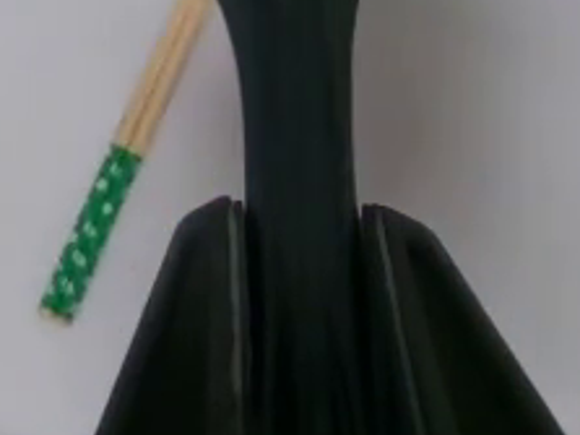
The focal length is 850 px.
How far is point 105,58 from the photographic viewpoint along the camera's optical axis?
14.05 inches

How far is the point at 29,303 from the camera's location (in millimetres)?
334

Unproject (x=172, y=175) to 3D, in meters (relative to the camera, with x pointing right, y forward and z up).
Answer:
(-0.048, 0.347, 0.017)

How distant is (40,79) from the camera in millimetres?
353

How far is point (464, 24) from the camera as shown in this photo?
0.372m

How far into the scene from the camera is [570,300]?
14.03 inches

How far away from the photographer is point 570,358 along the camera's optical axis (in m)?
0.352

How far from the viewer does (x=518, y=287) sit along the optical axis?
0.355 m

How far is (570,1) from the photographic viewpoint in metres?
0.376

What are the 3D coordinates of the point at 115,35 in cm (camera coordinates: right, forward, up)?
(-7.4, 35.9, 7.7)

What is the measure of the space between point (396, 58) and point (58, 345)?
0.184 m

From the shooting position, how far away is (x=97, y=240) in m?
0.338

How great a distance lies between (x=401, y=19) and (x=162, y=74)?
10.5cm

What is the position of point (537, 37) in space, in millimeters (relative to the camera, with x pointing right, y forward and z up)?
(105, 374, 77)
